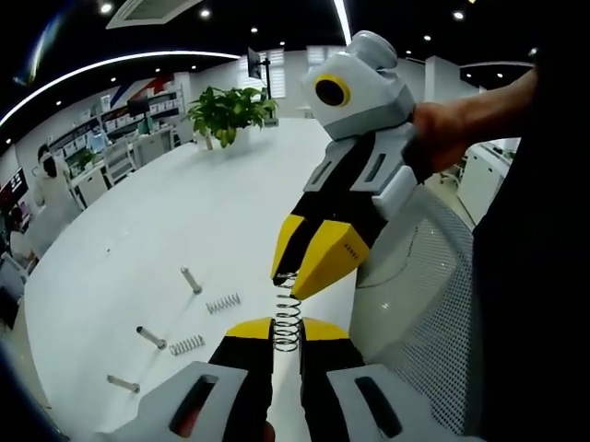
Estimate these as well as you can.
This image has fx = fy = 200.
What's the depth of pixel (348, 145) in this frame?
14.2 centimeters
Report the point-to-point distance between pixel (365, 267) and pixel (402, 201).
24.8 centimeters
Pixel (182, 89) is it farther from camera than pixel (415, 103)?
Yes
Compare the depth of pixel (402, 201) and pixel (365, 267); which is closer to the camera?
Pixel (402, 201)
Pixel (388, 273) nearer to the lens than pixel (223, 163)?
Yes
In three-dimensional space, how far apart are pixel (348, 145) and pixel (415, 103)?
7.3 centimeters
Please give distance of pixel (388, 273) from pixel (223, 163).
71.2 centimeters
